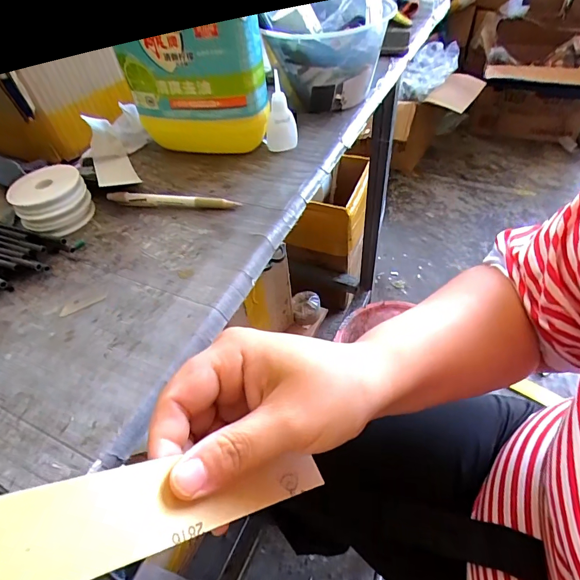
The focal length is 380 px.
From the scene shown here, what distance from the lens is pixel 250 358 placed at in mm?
173

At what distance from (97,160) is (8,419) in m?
0.30

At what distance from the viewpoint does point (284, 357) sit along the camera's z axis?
174 mm

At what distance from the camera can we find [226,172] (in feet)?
1.36

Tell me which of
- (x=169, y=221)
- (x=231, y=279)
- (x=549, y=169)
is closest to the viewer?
(x=231, y=279)

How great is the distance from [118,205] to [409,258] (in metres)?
1.28

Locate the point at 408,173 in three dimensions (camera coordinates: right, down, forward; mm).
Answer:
(626, -615, 2040)

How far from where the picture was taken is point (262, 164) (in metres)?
0.42

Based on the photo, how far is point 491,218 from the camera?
154.5cm

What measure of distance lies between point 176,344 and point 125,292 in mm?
73

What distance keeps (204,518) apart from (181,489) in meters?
0.02

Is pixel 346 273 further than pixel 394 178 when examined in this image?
No

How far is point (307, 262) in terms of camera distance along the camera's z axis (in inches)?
50.32

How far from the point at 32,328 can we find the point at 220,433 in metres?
0.22

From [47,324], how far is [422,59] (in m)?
2.27

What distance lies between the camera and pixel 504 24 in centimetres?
215.3

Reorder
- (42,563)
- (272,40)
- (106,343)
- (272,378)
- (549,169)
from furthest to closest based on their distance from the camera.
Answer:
(549,169) > (272,40) > (106,343) > (272,378) > (42,563)

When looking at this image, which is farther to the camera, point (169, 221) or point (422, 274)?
point (422, 274)

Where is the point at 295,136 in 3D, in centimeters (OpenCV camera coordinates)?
(0.6, -17.2, 43.3)

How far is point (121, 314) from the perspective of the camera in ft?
0.97

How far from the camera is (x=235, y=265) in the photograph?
31.9cm

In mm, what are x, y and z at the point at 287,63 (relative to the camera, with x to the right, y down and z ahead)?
(-3, -272, 465)

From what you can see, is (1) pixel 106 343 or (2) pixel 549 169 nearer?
(1) pixel 106 343
